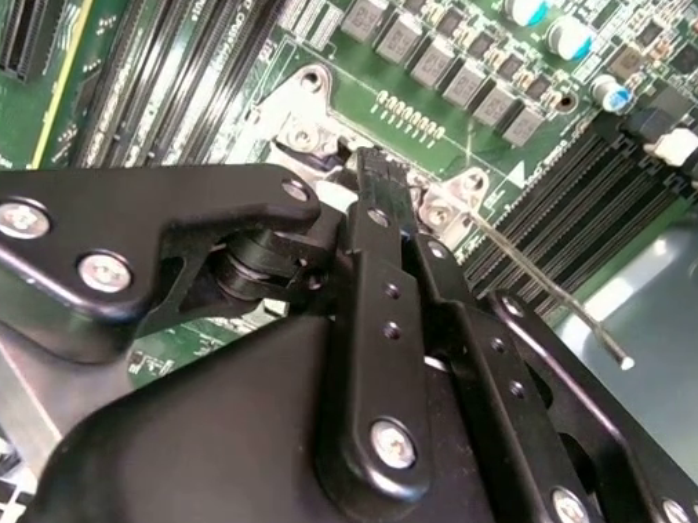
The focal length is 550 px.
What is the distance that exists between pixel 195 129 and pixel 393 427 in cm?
11.5

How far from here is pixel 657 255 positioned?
183 millimetres

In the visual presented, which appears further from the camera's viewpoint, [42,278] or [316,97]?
[316,97]

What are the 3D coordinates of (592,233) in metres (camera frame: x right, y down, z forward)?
(0.078, -0.009, 0.177)

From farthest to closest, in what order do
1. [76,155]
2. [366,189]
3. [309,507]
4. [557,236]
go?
[557,236] → [76,155] → [366,189] → [309,507]

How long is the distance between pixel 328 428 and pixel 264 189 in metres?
0.056

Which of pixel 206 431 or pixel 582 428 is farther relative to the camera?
pixel 582 428

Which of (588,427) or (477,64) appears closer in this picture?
(588,427)

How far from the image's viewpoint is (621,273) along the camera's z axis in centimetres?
18.9

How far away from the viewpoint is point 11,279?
6.7cm

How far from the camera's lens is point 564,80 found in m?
0.152

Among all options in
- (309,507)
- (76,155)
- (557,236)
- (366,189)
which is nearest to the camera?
(309,507)

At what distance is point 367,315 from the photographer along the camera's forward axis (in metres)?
0.089

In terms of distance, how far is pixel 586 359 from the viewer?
7.52 inches

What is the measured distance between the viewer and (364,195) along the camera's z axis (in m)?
0.133

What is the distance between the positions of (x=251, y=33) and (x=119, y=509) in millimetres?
123

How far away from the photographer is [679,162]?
0.144 metres

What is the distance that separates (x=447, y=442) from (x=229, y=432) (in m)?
0.035

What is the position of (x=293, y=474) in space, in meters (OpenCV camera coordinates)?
(-0.007, 0.026, 0.067)

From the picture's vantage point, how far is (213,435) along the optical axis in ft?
0.213

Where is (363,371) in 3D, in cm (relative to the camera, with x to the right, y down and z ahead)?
(0.2, 1.5, 7.7)

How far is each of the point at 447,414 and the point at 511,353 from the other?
1.9 centimetres

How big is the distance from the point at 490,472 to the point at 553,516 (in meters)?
0.012
